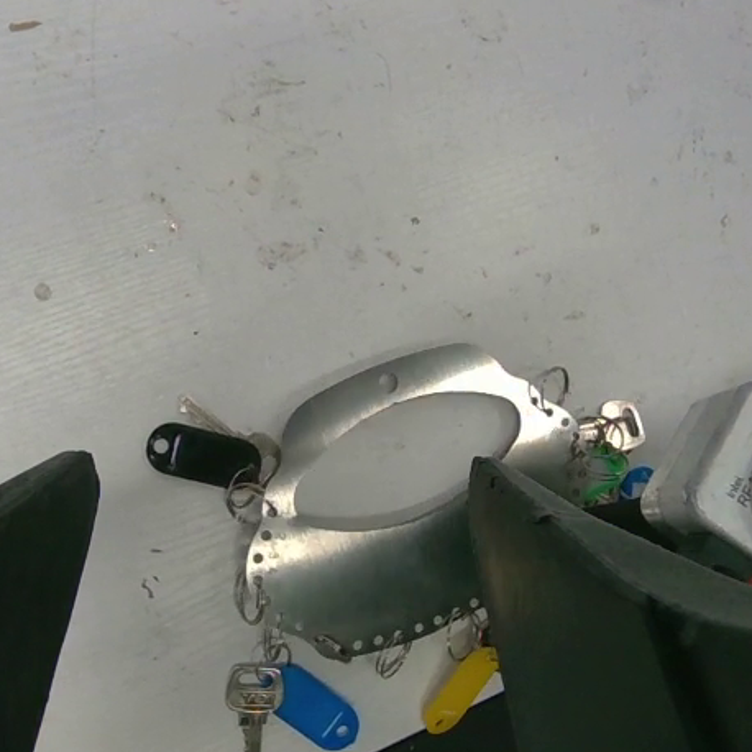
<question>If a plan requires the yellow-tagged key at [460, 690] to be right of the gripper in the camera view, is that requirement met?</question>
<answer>yes</answer>
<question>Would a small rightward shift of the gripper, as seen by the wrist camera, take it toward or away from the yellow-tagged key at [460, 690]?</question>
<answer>toward</answer>
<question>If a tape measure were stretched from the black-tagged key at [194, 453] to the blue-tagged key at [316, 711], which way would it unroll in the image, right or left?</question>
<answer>right</answer>
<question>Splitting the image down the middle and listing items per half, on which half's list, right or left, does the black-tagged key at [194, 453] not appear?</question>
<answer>right</answer>
